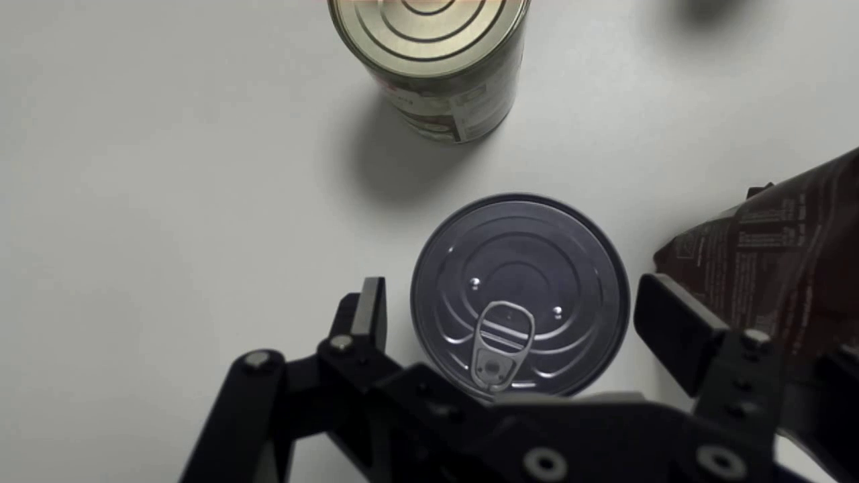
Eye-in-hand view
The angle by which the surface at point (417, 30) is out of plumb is 89 deg.
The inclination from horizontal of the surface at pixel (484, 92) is 90 deg.
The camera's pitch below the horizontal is 82 deg.
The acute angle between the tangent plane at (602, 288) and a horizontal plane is 4 deg.
